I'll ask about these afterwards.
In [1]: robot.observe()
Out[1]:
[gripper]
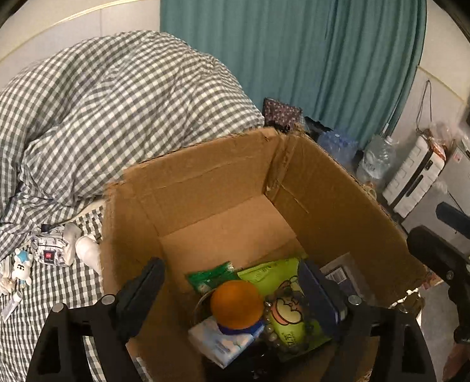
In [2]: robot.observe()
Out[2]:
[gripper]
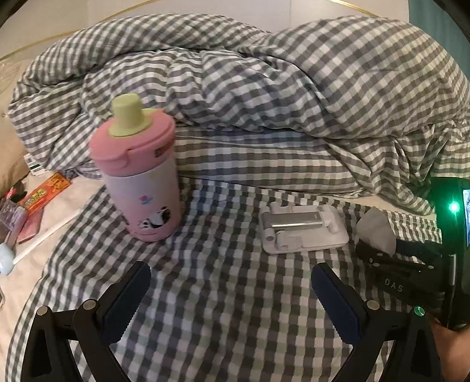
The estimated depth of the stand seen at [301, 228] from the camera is 21 centimeters.
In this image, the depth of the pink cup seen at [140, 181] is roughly 15 centimeters.
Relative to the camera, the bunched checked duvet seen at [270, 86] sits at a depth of 19 centimeters.
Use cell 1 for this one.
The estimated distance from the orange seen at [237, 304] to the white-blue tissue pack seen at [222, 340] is 4 centimeters.
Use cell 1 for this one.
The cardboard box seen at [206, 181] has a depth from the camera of 27 centimeters.
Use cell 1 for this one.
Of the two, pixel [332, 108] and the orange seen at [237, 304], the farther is pixel [332, 108].
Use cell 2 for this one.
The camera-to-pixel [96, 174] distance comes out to 29 centimeters.
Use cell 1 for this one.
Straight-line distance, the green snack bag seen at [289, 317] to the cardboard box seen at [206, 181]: 21 centimeters.
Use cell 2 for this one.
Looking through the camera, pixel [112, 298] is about 6 centimeters away.
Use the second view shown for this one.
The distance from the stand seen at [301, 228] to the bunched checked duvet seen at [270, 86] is 16 centimeters.
